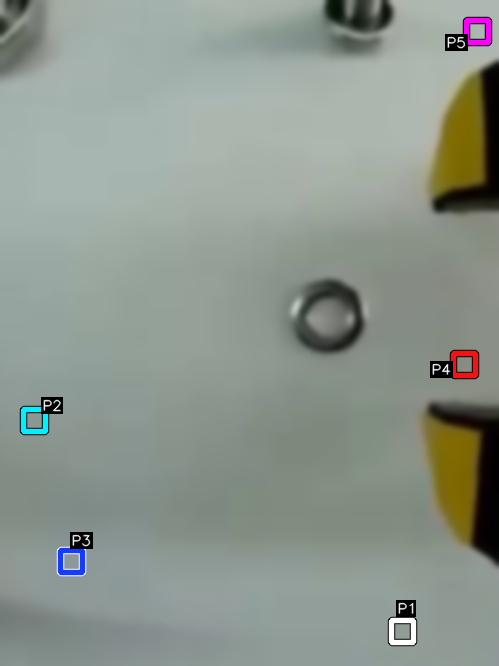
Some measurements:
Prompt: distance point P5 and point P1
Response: About 18.5 centimeters, straight-line.

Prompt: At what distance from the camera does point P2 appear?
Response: I'd say 15.1 centimeters.

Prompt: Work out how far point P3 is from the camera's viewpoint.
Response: Depth: 15.2 centimeters.

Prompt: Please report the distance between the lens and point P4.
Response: Around 13.9 centimeters.

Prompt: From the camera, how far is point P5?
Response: Estimated at 13.5 centimeters.

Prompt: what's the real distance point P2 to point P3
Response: Roughly 4.7 centimeters in a straight line.

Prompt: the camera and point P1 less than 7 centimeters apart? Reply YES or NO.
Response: NO

